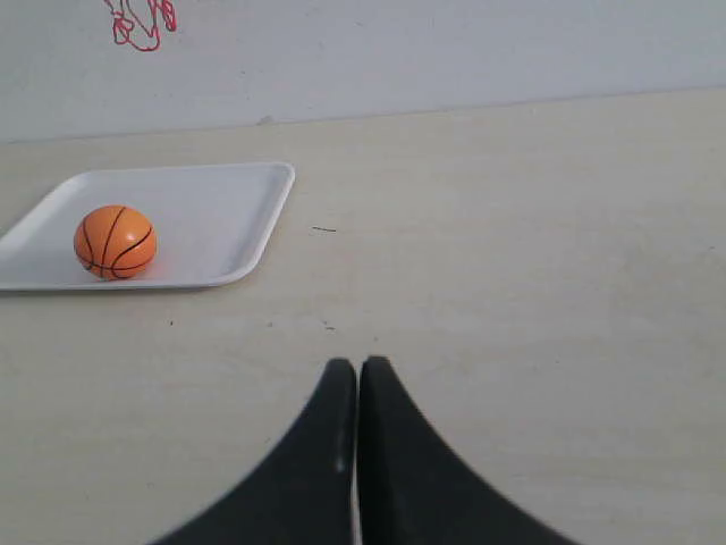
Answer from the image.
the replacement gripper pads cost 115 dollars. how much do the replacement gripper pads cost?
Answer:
115 dollars
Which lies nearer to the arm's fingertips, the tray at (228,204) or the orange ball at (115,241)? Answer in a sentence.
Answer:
Closer one's the orange ball.
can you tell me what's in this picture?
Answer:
a small orange basketball sits in a pale tray on a light wooden table, with dark gripper fingers reaching in from the bottom.
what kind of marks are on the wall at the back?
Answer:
there are red squiggly lines on it.
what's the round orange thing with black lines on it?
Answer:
a small toy basketball
